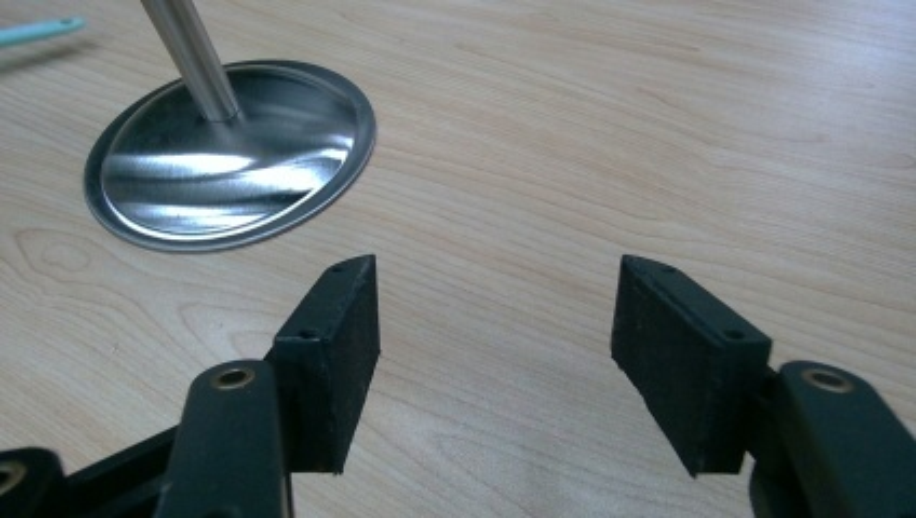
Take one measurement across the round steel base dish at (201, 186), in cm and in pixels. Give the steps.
Actual span ≈ 14.2 cm
Edge pixels: (87, 202), (369, 112)
Apparent span = sqrt((369 - 87)^2 + (202 - 112)^2) = 296 px
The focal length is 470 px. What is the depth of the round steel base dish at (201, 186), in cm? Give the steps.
Distance = focal length * actual span / apparent span = 470 * 14.2 / 296 = 22.5 cm
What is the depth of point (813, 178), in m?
0.227
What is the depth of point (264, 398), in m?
0.062
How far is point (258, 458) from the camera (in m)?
0.052
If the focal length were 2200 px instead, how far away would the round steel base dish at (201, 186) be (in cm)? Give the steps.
Distance = focal length * actual span / apparent span = 2200 * 14.2 / 296 = 105.5 cm
